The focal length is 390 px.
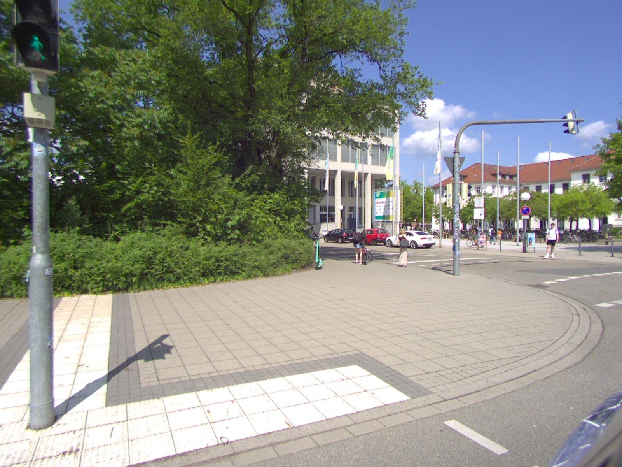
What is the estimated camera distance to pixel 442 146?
3202 centimetres

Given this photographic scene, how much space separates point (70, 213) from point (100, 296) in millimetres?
2085

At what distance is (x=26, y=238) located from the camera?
8513mm

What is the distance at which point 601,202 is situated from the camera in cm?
4170

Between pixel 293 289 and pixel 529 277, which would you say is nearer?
pixel 293 289

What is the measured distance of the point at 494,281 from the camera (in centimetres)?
1199

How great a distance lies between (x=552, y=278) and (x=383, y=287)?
6490 millimetres

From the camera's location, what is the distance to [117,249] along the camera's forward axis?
339 inches

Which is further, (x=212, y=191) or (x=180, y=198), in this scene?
(x=212, y=191)

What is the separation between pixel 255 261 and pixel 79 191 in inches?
183

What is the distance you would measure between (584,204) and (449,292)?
1591 inches

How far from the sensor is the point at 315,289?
8918 millimetres

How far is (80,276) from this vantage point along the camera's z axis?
25.3 ft

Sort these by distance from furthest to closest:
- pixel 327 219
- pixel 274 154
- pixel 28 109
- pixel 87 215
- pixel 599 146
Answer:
pixel 327 219 → pixel 599 146 → pixel 274 154 → pixel 87 215 → pixel 28 109

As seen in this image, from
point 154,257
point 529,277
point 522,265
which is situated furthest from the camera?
point 522,265

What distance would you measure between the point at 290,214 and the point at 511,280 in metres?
8.13

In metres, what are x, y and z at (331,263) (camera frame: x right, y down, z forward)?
(0.84, 1.22, 16.65)

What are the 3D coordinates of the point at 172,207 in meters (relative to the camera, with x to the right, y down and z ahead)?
(-3.88, -0.69, 10.59)

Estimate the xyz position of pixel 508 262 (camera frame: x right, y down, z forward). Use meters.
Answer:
(8.78, 1.24, 17.91)

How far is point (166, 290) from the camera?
8333mm

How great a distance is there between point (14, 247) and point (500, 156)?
1868 inches

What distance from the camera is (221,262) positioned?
9.43 metres

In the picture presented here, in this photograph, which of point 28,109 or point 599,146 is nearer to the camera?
point 28,109
